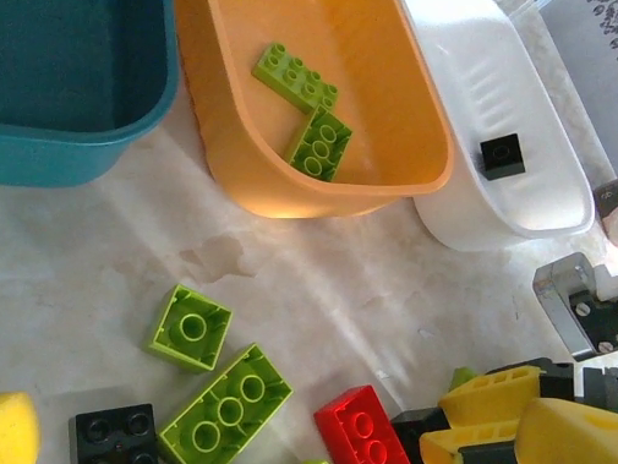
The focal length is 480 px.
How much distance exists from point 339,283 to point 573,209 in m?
0.234

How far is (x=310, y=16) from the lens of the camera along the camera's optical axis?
1.312 ft

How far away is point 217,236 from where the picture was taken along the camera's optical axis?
27.6 centimetres

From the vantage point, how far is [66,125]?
0.804 ft

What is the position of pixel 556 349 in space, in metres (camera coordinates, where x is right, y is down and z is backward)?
(0.211, 0.101, -0.422)

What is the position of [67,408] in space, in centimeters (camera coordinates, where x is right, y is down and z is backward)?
(-10.5, 7.7, -19.9)

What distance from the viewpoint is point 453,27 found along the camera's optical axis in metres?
0.478

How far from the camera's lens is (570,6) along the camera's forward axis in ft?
2.531

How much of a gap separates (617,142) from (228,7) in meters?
0.617

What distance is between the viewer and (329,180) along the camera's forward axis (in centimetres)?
31.1

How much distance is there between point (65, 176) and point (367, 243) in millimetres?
202

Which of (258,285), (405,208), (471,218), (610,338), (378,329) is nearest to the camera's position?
(610,338)

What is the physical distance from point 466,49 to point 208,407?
427 mm

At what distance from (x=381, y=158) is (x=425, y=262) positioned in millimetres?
85

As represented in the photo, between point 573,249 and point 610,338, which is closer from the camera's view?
point 610,338

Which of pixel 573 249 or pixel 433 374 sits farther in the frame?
pixel 573 249

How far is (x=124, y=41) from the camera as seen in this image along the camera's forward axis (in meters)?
0.272

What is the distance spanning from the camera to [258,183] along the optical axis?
0.255 m

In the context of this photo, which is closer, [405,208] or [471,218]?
[471,218]

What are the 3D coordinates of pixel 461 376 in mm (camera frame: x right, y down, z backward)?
(104, 99, -333)

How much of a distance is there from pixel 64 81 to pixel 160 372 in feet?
0.541

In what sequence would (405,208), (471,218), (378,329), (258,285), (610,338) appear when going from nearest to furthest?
(610,338) → (258,285) → (378,329) → (471,218) → (405,208)

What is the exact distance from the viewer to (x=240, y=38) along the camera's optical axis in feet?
1.133
